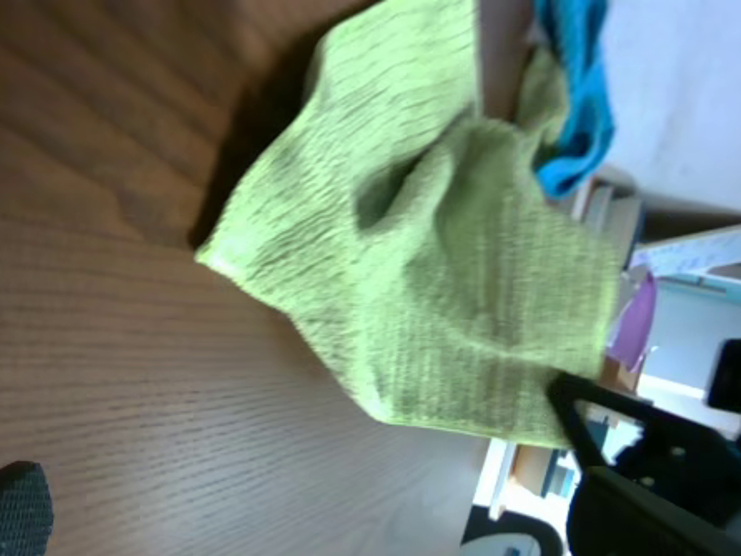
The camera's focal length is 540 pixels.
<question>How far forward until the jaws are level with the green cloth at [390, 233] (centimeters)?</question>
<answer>15.0 cm.</answer>
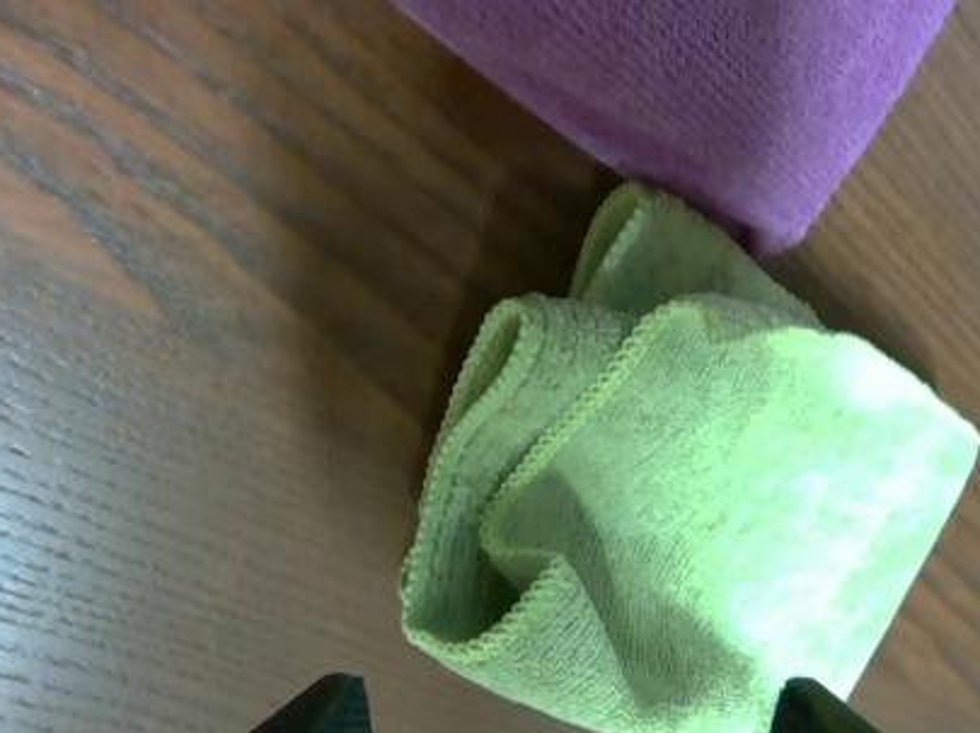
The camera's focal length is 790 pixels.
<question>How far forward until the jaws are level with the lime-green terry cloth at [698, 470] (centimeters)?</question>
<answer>9.4 cm.</answer>
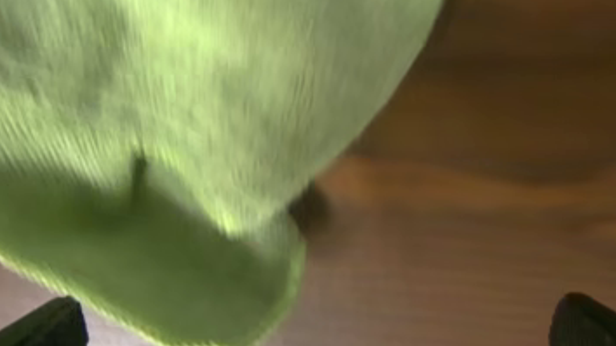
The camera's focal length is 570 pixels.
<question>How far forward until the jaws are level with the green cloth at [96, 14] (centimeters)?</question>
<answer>8.3 cm.</answer>
